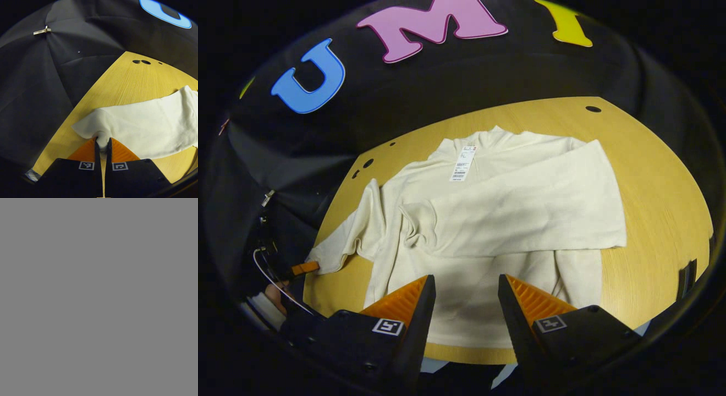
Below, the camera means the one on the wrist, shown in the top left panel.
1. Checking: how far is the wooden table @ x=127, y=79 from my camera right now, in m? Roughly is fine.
Approximately 0.29 m.
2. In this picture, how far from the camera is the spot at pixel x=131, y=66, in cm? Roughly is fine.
Approximately 36 cm.
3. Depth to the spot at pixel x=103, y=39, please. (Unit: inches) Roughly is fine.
Approximately 16 in.
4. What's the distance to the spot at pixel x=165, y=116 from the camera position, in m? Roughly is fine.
Approximately 0.18 m.
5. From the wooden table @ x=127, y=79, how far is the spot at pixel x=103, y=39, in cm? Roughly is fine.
Approximately 35 cm.
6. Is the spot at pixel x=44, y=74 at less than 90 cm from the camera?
Yep.
